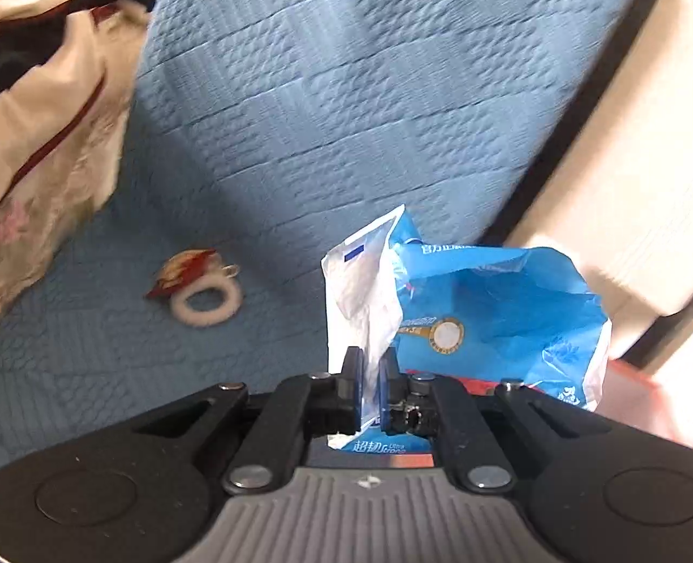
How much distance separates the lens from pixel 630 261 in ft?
1.316

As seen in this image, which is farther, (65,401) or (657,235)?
(657,235)

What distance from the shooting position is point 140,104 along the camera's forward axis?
0.334m

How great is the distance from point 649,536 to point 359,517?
4.4cm

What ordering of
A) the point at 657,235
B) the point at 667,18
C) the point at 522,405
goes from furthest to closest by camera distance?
1. the point at 657,235
2. the point at 667,18
3. the point at 522,405

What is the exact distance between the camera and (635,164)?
0.332m

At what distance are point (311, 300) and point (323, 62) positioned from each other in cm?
24.1

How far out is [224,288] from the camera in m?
0.394

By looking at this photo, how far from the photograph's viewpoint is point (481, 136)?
322mm

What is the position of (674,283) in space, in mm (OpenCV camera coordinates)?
(431, 6, 412)

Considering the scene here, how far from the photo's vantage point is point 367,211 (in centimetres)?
38.3

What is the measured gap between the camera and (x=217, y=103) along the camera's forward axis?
337mm

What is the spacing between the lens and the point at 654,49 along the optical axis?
0.848ft

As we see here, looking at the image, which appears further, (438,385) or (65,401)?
(65,401)

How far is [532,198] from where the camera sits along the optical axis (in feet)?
1.188

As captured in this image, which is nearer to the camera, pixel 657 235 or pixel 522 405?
pixel 522 405

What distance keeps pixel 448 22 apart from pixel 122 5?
0.349 metres

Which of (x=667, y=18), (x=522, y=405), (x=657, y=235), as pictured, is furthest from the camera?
(x=657, y=235)

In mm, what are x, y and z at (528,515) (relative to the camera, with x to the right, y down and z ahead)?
(27, 36, 50)

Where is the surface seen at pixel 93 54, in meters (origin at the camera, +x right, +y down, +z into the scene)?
(-0.239, -0.206, 0.282)

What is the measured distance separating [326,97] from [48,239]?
0.981 ft

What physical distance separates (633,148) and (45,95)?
550 mm

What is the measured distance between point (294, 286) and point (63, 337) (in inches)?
9.52
